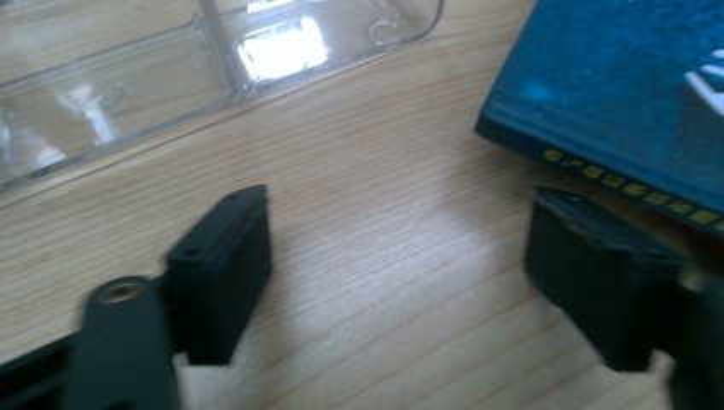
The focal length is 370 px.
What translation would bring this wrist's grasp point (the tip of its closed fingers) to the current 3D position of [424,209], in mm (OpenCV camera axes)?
(9, -1, -1)

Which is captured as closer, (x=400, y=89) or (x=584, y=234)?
(x=584, y=234)

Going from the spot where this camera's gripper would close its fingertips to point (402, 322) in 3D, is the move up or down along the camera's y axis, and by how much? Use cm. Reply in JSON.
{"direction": "down", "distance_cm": 2.8}

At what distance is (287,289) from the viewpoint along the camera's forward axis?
0.099 meters

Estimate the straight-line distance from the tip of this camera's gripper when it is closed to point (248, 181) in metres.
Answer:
0.046

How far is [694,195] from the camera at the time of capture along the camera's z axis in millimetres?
81

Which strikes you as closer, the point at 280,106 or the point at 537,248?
the point at 537,248

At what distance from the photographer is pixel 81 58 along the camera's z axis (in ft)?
0.464

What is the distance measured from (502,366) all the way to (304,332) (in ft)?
0.163

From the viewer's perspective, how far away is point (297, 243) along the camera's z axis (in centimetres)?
10.5

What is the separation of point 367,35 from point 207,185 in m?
0.085

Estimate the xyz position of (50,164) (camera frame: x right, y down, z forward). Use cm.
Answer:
(-10.0, -1.3, 11.8)

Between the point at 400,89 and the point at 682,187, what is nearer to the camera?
the point at 682,187

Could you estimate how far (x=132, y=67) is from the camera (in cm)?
13.9

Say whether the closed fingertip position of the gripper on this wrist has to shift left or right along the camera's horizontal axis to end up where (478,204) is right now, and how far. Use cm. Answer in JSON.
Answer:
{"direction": "right", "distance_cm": 2.5}

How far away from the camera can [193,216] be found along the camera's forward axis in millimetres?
109

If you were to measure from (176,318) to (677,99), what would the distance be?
0.124 metres

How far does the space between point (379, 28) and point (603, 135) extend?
9.5 centimetres

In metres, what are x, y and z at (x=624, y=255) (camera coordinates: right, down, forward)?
(0.044, 0.008, 0.062)

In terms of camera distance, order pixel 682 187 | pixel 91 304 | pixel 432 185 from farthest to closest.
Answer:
pixel 432 185
pixel 682 187
pixel 91 304

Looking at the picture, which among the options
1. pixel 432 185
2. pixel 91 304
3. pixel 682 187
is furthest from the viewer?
pixel 432 185

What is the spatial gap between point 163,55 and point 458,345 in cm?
14.6

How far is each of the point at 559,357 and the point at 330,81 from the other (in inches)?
4.39

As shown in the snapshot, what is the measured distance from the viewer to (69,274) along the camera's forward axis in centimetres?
10.1

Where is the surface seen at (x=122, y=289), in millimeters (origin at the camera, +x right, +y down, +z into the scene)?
(-42, 15, 64)

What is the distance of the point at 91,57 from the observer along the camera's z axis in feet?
0.464

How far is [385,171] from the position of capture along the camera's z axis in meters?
0.117
